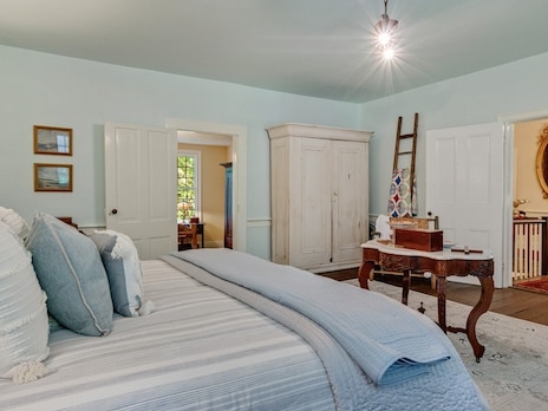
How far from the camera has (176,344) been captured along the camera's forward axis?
1103 mm

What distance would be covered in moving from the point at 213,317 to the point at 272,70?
12.0 feet

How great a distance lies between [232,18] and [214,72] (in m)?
1.43

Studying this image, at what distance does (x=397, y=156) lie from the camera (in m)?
5.48

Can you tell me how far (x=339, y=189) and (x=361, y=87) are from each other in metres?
1.42

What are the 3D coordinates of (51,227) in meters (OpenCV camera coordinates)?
(-0.72, 0.07, 1.22)

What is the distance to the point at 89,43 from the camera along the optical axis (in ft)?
11.9

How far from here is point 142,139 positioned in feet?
13.9

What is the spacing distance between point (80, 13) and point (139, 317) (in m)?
2.77

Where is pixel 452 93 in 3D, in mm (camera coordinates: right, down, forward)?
(2276, -1417, 4839)

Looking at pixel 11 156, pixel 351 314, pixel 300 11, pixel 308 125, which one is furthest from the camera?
pixel 308 125

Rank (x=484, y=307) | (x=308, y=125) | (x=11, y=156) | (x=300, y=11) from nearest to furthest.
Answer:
(x=484, y=307) → (x=300, y=11) → (x=11, y=156) → (x=308, y=125)

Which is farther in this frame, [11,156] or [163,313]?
[11,156]

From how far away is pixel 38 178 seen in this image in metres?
3.86

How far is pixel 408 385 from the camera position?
1101mm

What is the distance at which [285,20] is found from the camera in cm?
317

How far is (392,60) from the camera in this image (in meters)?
4.21

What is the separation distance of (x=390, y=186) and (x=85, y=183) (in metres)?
4.07

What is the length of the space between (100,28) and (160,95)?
122 cm

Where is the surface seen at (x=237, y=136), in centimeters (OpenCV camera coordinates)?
(-48, -92, 506)

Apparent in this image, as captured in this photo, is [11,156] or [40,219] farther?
[11,156]

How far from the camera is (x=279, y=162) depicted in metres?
5.17

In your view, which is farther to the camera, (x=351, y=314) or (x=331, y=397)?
(x=351, y=314)
